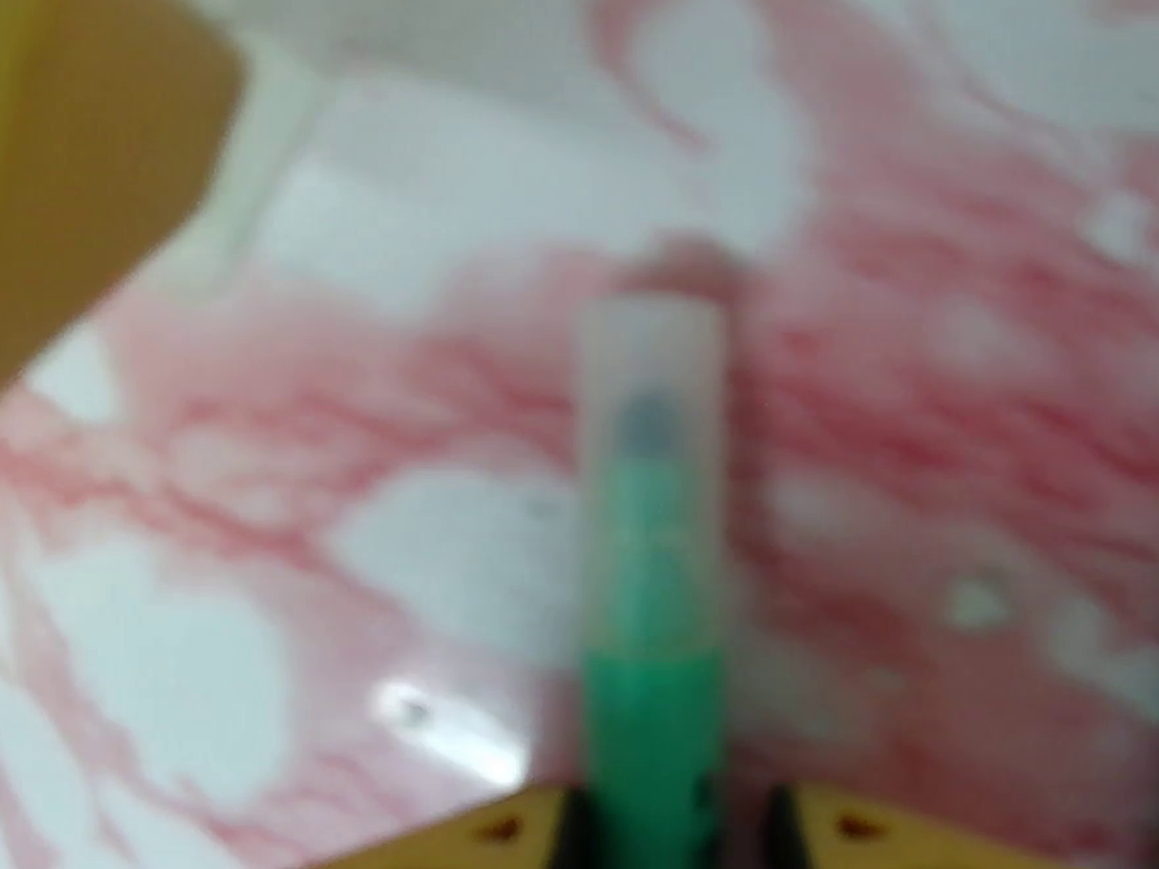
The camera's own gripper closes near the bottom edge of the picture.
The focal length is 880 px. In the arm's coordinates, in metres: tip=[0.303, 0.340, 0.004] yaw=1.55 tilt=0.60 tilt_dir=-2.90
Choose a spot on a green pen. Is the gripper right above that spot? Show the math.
Green pen: pixel (650, 709)
Where the gripper would land: (700, 834)
Gap right in the picture ≈ -0.003 m
Gap up in the picture ≈ 0.017 m
Picture right, in the arm's axes = (cos(yaw), sin(yaw)) = (cos(1.55), sin(1.55)) = (0.021, 1.000)
Picture up, in the arm's axes = (-sin(yaw), cos(yaw)) = (-1.000, 0.021)
Move = gap right * picture right + gap up * picture up = -0.003 * (0.021, 1.000) + 0.017 * (-1.000, 0.021) = (-0.017, -0.003) m
Goal = tip + move = (0.303, 0.340) + (-0.017, -0.003) = (0.286, 0.337) m
Length of the move = sqrt((-0.017)^2 + (-0.003)^2) = 0.017 m
Lined up (within 0.02 m)? 0.017 < 0.02, so yes
